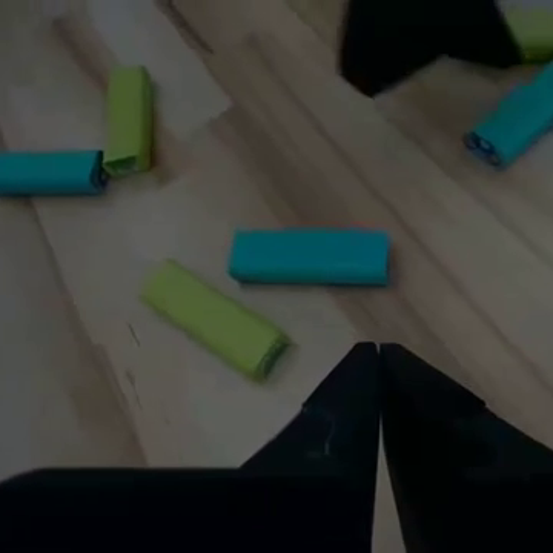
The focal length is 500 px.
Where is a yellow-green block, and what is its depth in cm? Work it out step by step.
Location: (214, 317)
Endpoints: (197, 342), (228, 296)
Size in pixels = sqrt((228 - 197)**2 + (342 - 296)**2) = 55 px
Physical size ~ 2.5 cm
Distance from the camera = focal length * physical size / size in pixels = 500 * 2.5 / 55 = 22.7 cm
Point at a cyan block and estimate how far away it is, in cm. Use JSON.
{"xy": [307, 255], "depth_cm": 23.4}
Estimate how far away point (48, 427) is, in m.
0.233
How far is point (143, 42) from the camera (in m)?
0.345
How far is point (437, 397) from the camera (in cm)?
7.7
